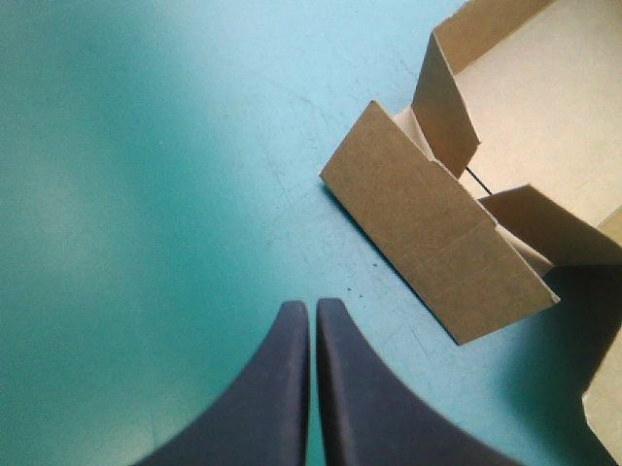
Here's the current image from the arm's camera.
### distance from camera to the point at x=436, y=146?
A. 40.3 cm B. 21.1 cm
A

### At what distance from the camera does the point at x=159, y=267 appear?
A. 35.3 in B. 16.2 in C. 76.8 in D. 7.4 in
B

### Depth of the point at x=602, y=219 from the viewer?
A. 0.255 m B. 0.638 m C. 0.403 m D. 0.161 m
C

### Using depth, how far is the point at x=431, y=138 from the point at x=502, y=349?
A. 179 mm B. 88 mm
A

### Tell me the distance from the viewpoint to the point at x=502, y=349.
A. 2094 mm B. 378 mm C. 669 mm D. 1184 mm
B

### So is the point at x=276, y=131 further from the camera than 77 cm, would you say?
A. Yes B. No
B

